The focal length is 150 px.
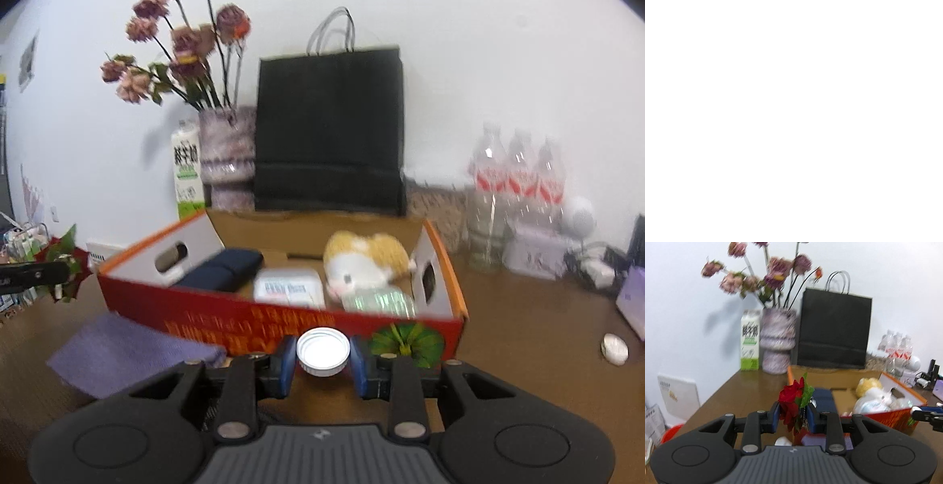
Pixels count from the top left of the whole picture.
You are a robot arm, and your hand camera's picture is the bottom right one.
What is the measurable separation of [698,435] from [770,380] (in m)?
0.441

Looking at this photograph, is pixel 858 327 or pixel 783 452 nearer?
pixel 783 452

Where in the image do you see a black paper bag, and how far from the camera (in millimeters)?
[834,328], 507 millimeters

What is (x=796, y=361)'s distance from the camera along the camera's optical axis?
61.0 cm

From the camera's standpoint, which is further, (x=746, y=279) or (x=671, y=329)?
(x=671, y=329)

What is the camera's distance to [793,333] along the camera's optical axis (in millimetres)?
537

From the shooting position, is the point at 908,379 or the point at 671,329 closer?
the point at 908,379

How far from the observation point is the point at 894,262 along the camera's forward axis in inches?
18.85

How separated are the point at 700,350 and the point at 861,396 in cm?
77.3

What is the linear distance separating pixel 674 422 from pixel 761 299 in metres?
1.193

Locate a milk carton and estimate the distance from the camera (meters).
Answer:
(749, 340), 0.545 meters

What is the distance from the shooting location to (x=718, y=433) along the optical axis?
66 mm

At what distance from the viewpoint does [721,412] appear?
29.4 centimetres

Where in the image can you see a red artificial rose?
(792,396)

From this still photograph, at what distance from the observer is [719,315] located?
24.46 inches

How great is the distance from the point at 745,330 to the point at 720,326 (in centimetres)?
20.6

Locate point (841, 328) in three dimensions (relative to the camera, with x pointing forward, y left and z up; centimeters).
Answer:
(50.5, -17.0, 12.6)

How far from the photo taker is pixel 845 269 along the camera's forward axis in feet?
1.738

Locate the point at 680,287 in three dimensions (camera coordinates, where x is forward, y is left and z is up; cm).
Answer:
(57.7, 65.3, 44.5)

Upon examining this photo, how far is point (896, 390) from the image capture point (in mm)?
369
